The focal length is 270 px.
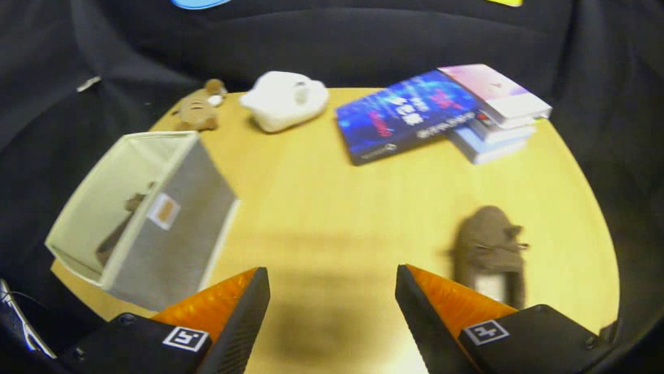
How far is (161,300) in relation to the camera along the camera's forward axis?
0.874 feet

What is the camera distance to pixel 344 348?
276 mm

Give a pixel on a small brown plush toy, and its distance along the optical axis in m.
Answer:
(200, 105), 0.639 m

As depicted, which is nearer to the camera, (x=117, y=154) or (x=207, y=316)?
(x=207, y=316)

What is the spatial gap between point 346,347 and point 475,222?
9.93 inches

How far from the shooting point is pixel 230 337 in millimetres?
79

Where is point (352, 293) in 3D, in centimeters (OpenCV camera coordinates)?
(2.7, 16.4, 33.2)

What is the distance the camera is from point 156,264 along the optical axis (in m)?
0.268

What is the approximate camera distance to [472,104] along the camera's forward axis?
441 millimetres

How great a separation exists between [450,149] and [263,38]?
648mm

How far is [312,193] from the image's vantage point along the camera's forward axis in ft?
1.524

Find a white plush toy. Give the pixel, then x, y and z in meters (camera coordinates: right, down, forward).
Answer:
(285, 99), at (-0.098, -0.212, 0.533)

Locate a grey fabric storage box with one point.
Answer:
(153, 220)

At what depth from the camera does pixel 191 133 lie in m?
0.341

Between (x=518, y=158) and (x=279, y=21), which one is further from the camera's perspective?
(x=279, y=21)

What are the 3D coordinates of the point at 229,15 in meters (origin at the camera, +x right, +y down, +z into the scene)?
(-0.315, -0.590, 0.608)

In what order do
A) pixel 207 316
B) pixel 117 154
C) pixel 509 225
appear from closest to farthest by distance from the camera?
pixel 207 316
pixel 509 225
pixel 117 154

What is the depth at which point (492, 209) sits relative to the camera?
1.088ft

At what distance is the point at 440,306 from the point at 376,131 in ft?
1.411

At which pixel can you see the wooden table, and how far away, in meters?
(333, 211), 0.434 meters

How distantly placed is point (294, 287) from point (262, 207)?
175 mm
